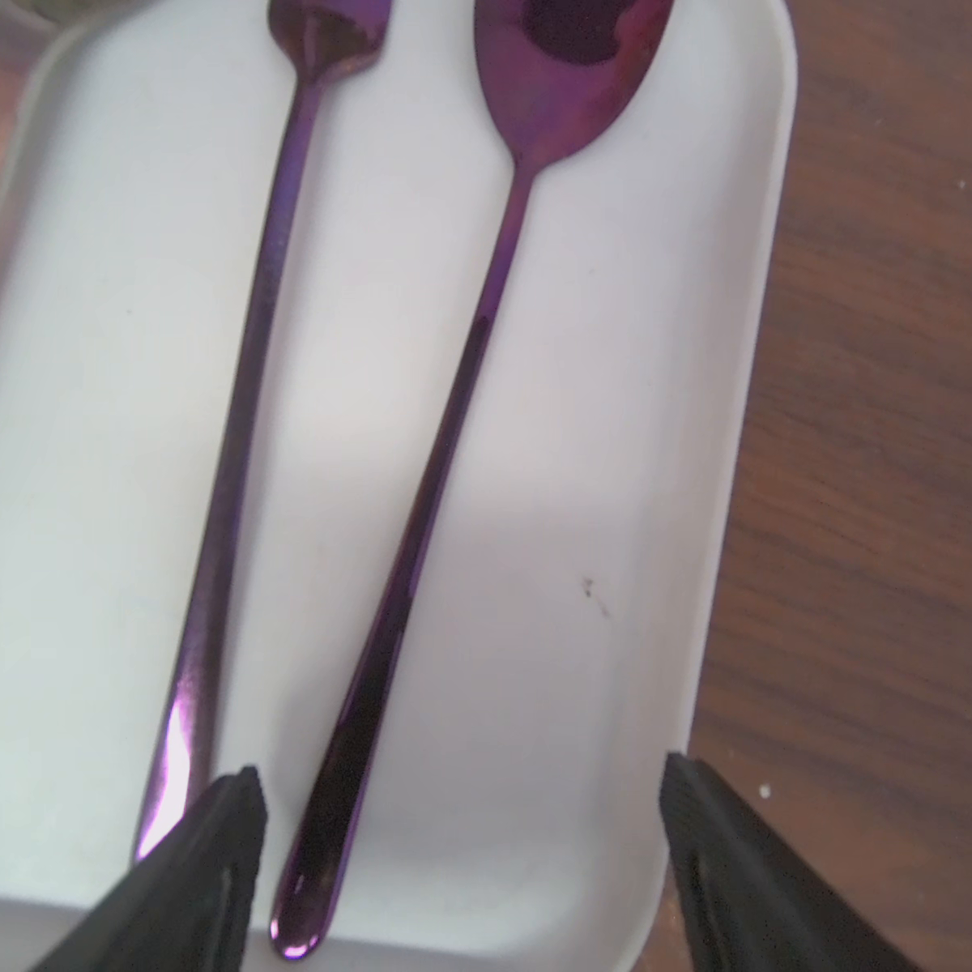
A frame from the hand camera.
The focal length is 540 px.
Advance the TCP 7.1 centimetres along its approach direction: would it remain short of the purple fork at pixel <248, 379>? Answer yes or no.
no
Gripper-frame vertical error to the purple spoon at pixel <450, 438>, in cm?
up: 5
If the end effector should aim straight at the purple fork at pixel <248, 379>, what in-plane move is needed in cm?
left: 4, up: 6
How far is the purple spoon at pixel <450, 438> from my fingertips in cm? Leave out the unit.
6
